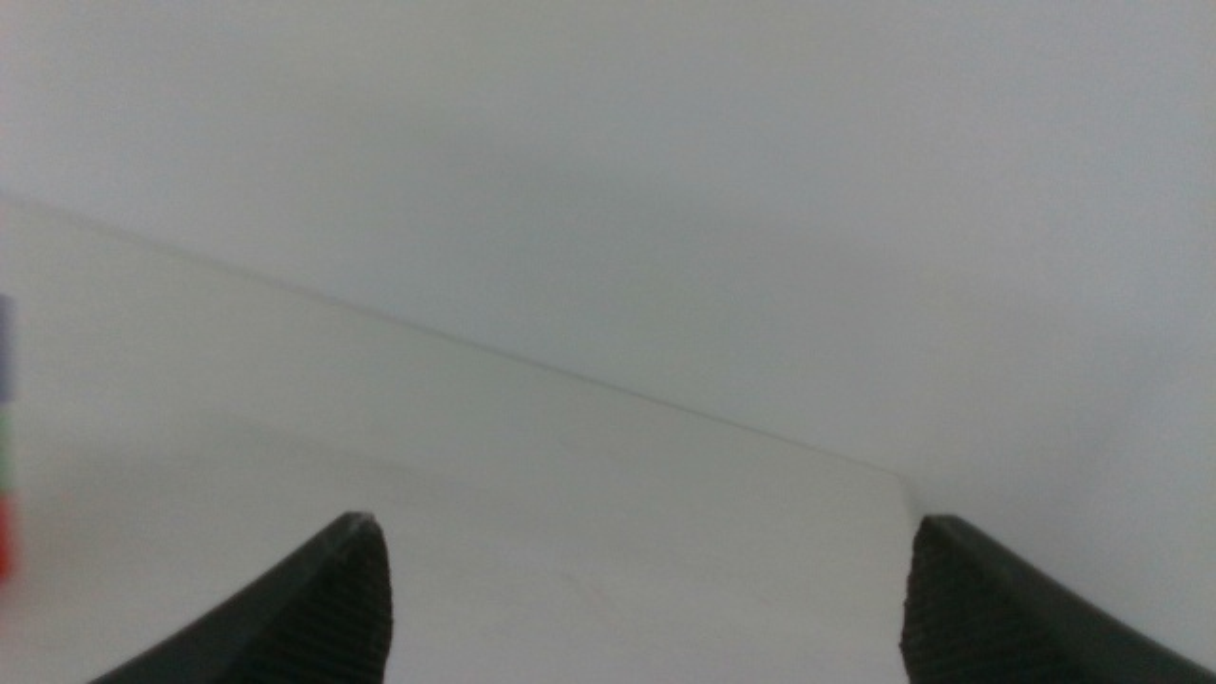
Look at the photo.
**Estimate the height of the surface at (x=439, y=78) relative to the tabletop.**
It's 18.7 centimeters up.

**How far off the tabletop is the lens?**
The camera is at 37.1 centimeters.

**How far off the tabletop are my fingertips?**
The drop is 28.8 centimeters.

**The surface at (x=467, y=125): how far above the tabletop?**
It's 16.2 centimeters up.

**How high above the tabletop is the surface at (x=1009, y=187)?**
It's 24.3 centimeters up.

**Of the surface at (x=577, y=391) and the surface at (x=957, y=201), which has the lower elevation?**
The surface at (x=577, y=391) is lower.

